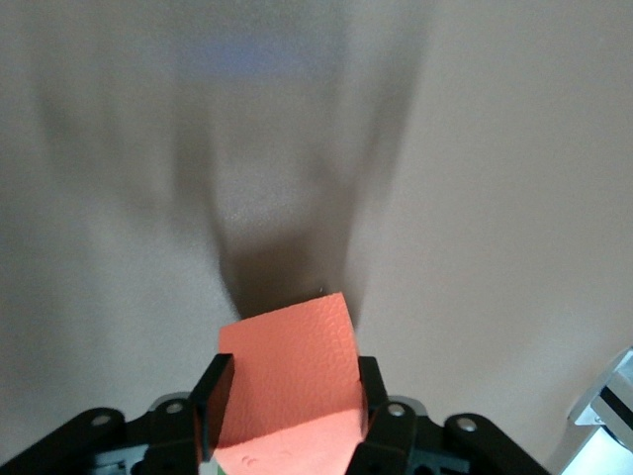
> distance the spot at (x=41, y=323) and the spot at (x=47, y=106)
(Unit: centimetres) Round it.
about 10 centimetres
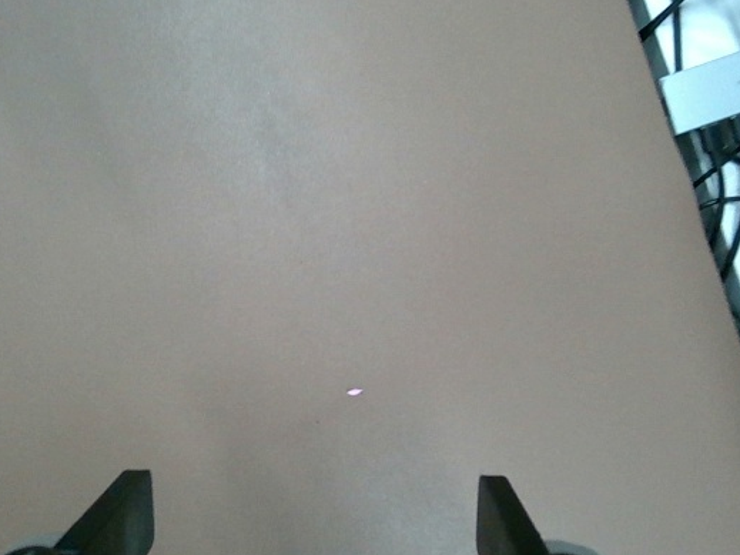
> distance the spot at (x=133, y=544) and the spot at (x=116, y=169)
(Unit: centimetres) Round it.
about 25 centimetres
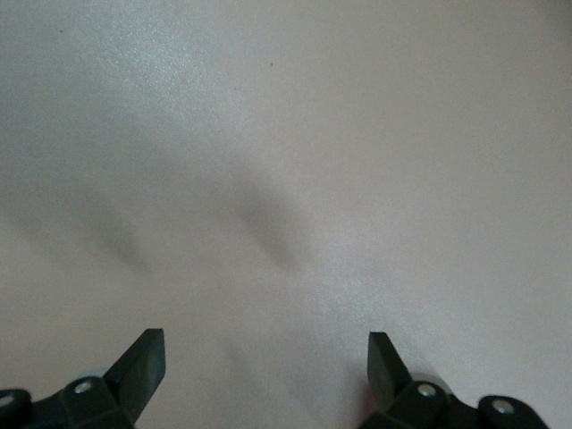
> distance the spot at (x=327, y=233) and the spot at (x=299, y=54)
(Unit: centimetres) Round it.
about 11 centimetres
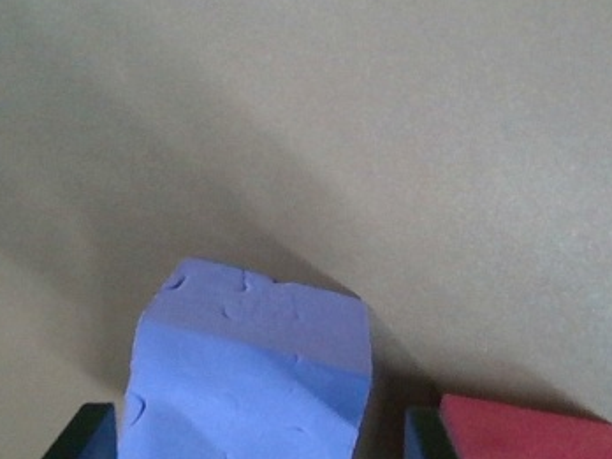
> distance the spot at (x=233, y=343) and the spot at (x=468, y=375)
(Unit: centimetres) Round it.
about 10 centimetres
